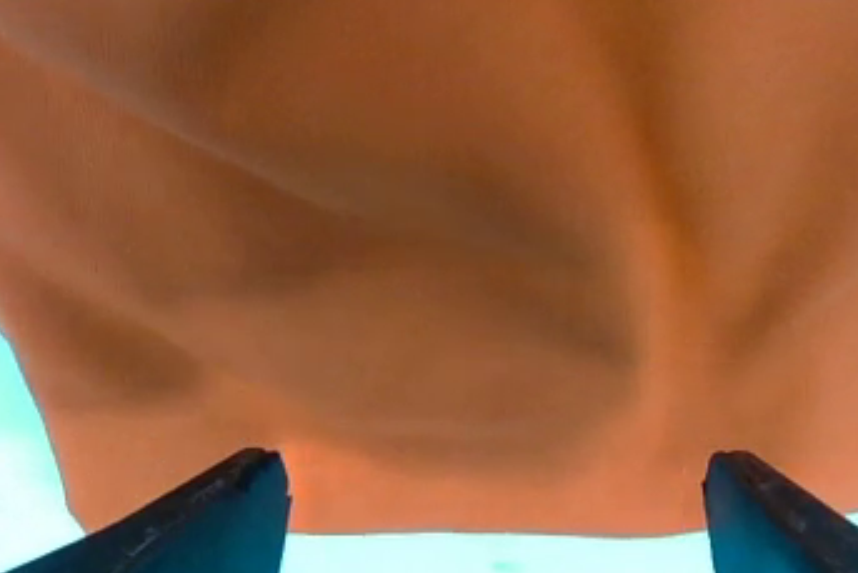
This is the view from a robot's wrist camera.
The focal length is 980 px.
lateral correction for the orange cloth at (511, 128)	right: 0.3 centimetres
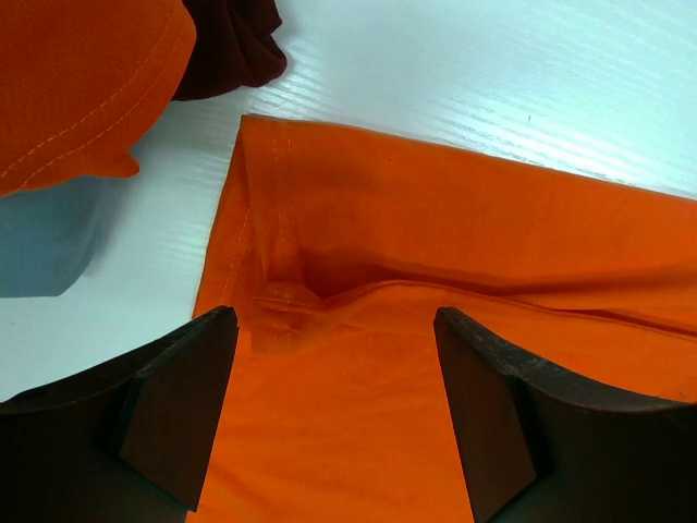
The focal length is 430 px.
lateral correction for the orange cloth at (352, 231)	right: 0.6 centimetres
